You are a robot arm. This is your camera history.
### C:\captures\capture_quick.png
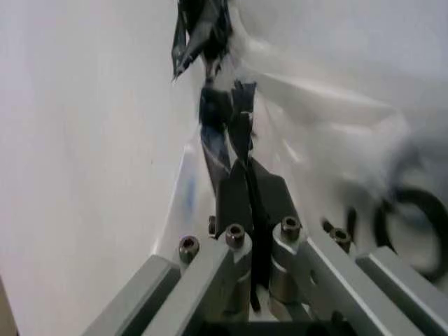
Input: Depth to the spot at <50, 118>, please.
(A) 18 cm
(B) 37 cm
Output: (B) 37 cm
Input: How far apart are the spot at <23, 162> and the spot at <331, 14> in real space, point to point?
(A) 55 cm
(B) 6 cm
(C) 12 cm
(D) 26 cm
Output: (A) 55 cm
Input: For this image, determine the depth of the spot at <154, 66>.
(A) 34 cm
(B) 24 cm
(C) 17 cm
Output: (B) 24 cm
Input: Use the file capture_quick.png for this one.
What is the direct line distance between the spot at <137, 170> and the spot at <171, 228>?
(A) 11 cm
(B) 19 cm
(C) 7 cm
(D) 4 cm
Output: (C) 7 cm
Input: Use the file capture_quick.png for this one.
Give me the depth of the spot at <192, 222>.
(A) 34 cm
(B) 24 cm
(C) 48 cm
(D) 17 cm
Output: (B) 24 cm
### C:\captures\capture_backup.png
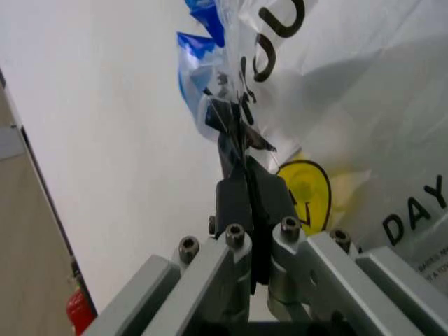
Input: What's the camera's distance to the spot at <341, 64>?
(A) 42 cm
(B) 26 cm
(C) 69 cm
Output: (B) 26 cm
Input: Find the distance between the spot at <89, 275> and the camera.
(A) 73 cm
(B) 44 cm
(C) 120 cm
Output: (A) 73 cm
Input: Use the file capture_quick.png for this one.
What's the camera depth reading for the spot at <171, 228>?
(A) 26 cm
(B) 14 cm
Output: (A) 26 cm
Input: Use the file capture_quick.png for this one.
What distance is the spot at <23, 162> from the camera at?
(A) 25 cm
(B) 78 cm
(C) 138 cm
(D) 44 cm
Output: (D) 44 cm
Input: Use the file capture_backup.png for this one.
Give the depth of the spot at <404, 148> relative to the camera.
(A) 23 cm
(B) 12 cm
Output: (A) 23 cm
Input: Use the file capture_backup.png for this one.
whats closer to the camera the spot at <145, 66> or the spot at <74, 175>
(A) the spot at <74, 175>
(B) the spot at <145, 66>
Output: (B) the spot at <145, 66>
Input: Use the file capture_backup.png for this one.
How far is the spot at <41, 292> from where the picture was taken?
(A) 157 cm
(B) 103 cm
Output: (A) 157 cm
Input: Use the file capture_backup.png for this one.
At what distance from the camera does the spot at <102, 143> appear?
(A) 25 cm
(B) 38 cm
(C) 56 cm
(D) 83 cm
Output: (C) 56 cm
